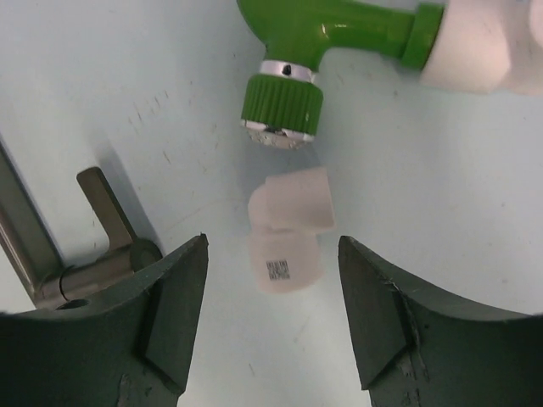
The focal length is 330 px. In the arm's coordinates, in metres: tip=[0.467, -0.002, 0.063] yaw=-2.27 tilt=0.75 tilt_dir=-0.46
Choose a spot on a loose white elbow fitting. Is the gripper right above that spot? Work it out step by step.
Loose white elbow fitting: pixel (288, 231)
Spot straight below the gripper: (279, 234)
Gap right in the picture ≈ 0.004 m
Gap up in the picture ≈ 0.002 m
Picture right, in the arm's axes = (cos(yaw), sin(yaw)) = (cos(-2.27), sin(-2.27)) = (-0.644, -0.765)
Picture up, in the arm's axes = (-sin(yaw), cos(yaw)) = (0.765, -0.644)
Move = gap right × picture right + gap up × picture up = 0.004 × (-0.644, -0.765) + 0.002 × (0.765, -0.644) = (-0.001, -0.004) m
Goal = tip + move = (0.467, -0.002) + (-0.001, -0.004) = (0.466, -0.006) m
Length of the move = √((-0.001)² + (-0.004)²) = 0.004 m
Lined up (within 0.02 m)? 0.004 < 0.02, so yes
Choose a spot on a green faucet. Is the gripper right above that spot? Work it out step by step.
Green faucet: pixel (316, 47)
Spot straight below the gripper: (279, 234)
Gap right in the picture ≈ 0.016 m
Gap up in the picture ≈ 0.088 m
Picture right, in the arm's axes = (cos(yaw), sin(yaw)) = (cos(-2.27), sin(-2.27)) = (-0.644, -0.765)
Picture up, in the arm's axes = (-sin(yaw), cos(yaw)) = (0.765, -0.644)
Move = gap right × picture right + gap up × picture up = 0.016 × (-0.644, -0.765) + 0.088 × (0.765, -0.644) = (0.057, -0.069) m
Goal = tip + move = (0.467, -0.002) + (0.057, -0.069) = (0.524, -0.071) m
Length of the move = √(0.057² + (-0.069)²) = 0.089 m
Lined up (within 0.02 m)? 0.089 ≥ 0.02, so no
